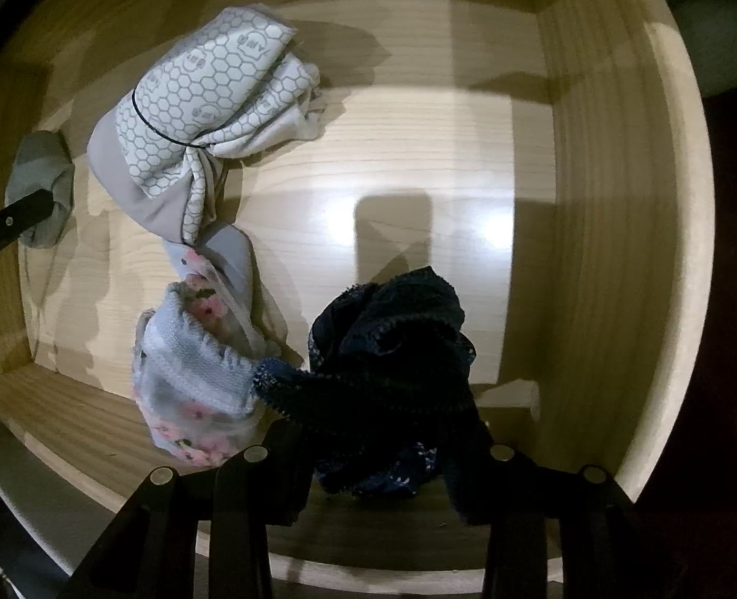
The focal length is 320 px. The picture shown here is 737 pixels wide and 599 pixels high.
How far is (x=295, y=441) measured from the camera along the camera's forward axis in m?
0.075

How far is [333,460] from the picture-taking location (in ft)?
0.272

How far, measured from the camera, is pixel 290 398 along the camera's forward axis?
73mm

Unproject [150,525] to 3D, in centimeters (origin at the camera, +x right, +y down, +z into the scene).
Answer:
(-4.4, 4.5, 4.2)

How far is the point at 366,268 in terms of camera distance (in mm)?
148

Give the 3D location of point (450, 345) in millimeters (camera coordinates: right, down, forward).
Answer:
(22, 12, 84)

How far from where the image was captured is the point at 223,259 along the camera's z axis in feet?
0.461

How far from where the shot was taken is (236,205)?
148mm

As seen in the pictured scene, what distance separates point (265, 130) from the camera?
11.7cm

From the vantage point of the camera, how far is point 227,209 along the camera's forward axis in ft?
0.487
